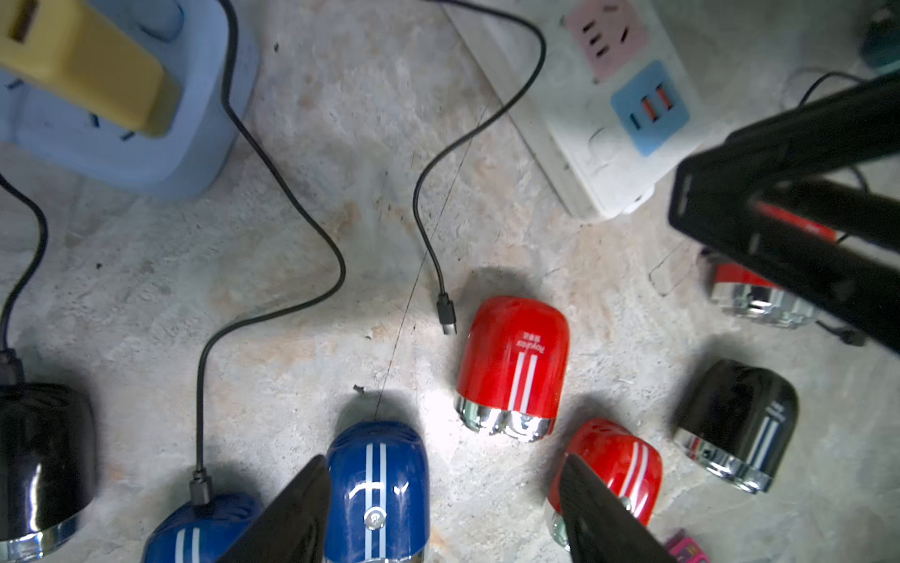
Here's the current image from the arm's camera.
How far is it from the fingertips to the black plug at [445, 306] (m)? 0.092 metres.
